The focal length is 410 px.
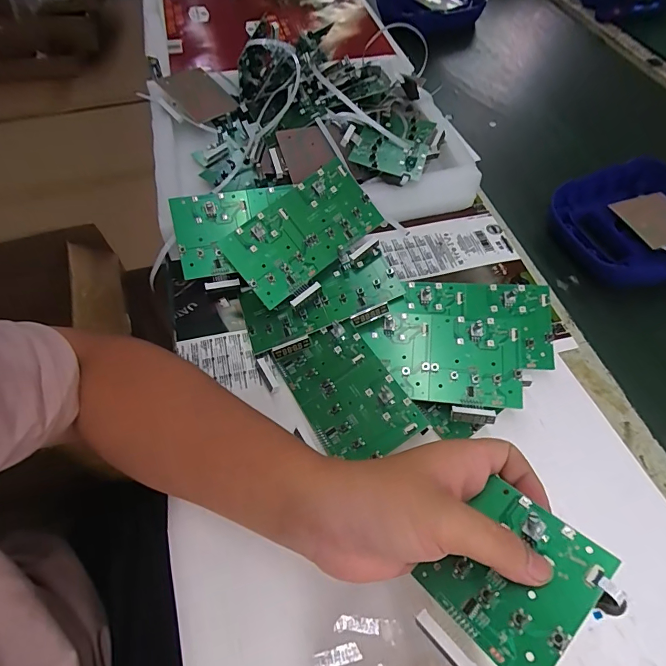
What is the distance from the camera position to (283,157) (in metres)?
0.466

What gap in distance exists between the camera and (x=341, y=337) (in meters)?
0.372

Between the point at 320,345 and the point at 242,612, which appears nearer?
the point at 242,612

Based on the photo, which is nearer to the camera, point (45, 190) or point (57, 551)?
point (57, 551)

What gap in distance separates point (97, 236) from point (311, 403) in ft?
1.360

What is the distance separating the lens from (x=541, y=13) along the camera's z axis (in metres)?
0.813

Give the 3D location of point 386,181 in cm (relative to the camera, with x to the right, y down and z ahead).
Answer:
(5.7, -16.3, 44.0)

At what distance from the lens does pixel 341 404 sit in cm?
34.6

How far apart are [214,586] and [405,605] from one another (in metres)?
0.135

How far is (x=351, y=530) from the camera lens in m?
0.216

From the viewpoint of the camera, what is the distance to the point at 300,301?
0.392 metres

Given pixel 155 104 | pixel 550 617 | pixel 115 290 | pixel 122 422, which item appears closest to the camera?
pixel 550 617

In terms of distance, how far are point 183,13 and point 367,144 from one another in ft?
1.861

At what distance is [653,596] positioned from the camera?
291mm

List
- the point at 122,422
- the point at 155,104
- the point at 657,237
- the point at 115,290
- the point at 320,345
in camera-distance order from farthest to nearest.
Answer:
the point at 115,290 → the point at 155,104 → the point at 657,237 → the point at 320,345 → the point at 122,422

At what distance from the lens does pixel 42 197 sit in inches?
29.87

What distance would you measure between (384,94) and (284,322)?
329mm

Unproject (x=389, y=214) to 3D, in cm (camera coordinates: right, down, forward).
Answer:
(6.5, -13.4, 46.5)

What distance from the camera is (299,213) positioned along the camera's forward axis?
1.320 ft

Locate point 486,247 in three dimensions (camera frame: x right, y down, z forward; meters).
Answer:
(0.173, -0.096, 0.461)

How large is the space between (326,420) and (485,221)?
310mm

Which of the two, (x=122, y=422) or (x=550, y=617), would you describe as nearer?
(x=550, y=617)

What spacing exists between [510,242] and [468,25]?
553 millimetres
